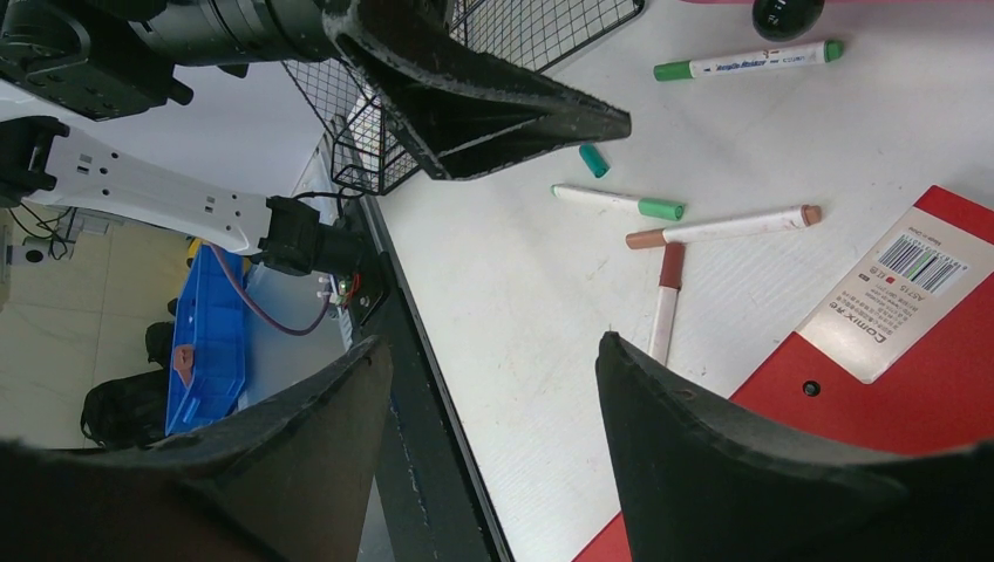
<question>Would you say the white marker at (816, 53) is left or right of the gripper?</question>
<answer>right</answer>
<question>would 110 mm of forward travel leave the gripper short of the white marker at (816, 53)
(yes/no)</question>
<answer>yes</answer>
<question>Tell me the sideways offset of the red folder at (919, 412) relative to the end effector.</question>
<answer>193 mm right</answer>
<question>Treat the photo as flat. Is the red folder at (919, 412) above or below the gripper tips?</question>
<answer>below</answer>
